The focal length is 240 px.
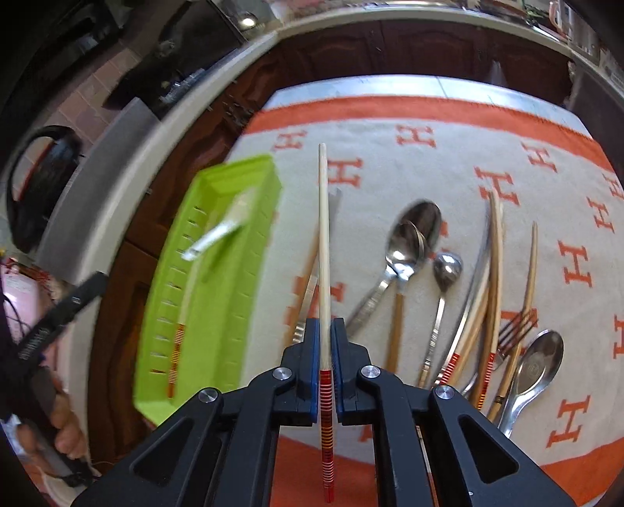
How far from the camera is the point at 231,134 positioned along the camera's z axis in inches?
19.59

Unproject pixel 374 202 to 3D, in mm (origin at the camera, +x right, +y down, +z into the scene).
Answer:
(51, -63, 225)

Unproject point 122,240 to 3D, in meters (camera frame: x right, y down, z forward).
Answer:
(-0.328, -0.045, 0.288)

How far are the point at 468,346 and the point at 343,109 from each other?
0.352 metres

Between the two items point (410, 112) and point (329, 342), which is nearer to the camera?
point (329, 342)

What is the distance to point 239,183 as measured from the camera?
27.7 centimetres

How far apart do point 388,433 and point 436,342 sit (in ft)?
0.421

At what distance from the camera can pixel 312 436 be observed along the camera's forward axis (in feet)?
0.520

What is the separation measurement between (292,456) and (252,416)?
148 millimetres

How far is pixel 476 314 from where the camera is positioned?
6.06 inches

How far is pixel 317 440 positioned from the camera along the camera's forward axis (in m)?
0.156

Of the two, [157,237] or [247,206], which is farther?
[157,237]

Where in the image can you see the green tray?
[218,296]

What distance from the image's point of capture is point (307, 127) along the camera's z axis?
1.020 feet

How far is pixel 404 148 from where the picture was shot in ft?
0.798

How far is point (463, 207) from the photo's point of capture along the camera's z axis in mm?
195

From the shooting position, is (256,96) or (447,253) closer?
(447,253)

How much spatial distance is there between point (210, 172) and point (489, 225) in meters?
0.324
